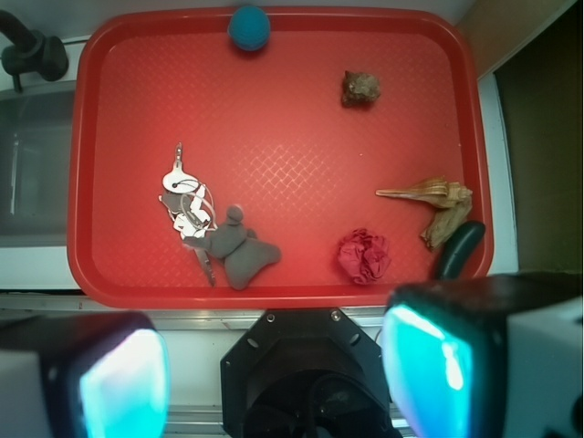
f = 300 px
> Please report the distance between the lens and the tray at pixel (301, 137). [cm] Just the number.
32
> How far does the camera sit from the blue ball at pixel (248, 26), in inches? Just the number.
12
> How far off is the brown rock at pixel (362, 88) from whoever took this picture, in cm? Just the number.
30
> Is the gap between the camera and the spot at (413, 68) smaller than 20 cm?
No.
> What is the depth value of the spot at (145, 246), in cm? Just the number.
30
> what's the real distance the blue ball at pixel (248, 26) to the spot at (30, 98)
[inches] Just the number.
11
